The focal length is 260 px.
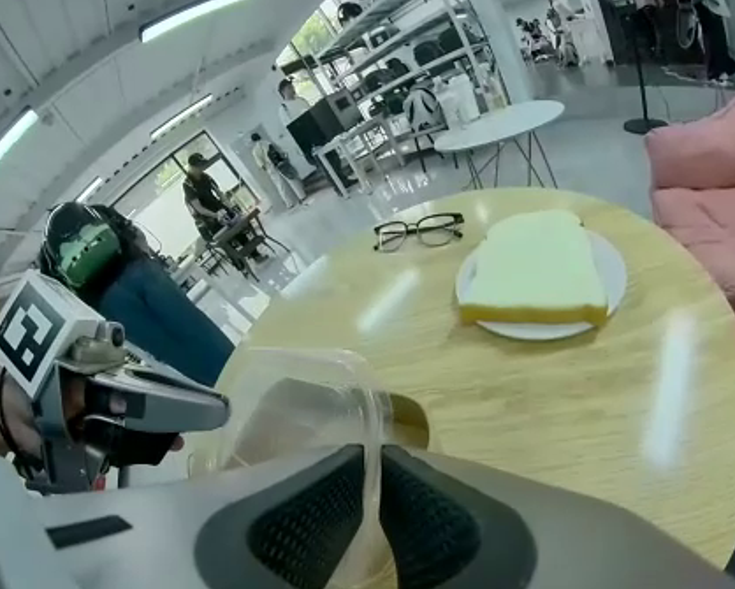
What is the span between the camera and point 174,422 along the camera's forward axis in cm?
15.1

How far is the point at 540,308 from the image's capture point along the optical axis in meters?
0.170

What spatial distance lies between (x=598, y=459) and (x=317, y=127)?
361.6 cm

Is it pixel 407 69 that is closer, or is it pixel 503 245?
pixel 503 245

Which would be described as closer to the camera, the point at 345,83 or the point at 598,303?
the point at 598,303

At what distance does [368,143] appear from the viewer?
10.978 feet

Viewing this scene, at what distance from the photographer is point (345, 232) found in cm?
264.6

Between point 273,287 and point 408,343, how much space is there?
2640 mm

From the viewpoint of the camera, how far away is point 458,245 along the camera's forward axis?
0.323 meters

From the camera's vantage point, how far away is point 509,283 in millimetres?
200

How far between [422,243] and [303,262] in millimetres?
2440

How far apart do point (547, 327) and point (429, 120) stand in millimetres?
2741

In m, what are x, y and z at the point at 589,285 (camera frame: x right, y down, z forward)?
(0.158, -0.009, 0.156)

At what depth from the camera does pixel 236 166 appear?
4.661m

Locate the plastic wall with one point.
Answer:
(287, 405)

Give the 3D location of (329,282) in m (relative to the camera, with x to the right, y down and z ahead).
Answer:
(-0.061, -0.020, 0.424)

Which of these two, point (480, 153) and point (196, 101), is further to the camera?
point (196, 101)

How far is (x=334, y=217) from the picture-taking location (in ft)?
10.562
